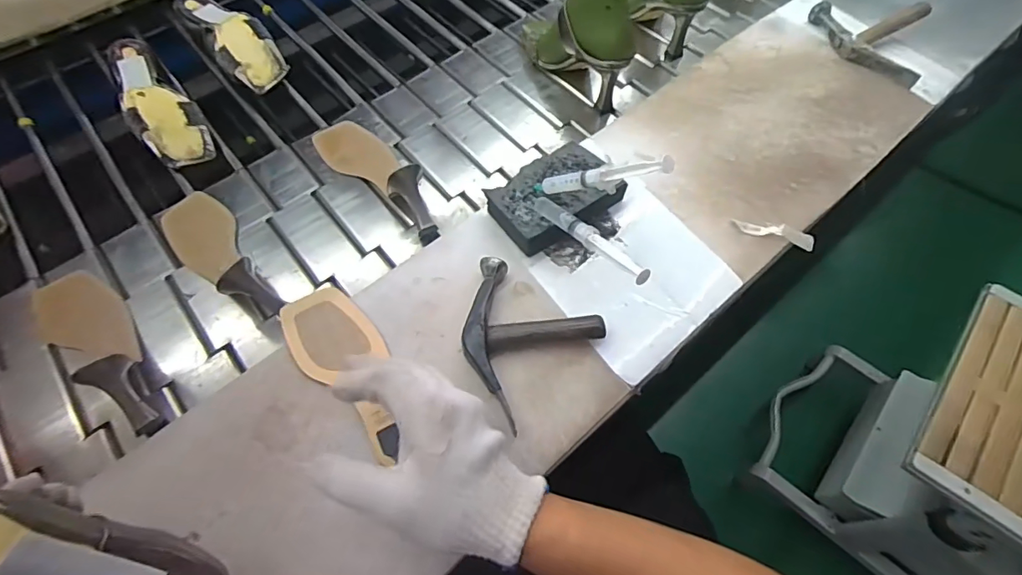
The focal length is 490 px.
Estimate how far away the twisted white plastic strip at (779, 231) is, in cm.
53.6
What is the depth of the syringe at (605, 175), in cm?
45.8
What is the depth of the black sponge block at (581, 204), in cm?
53.6
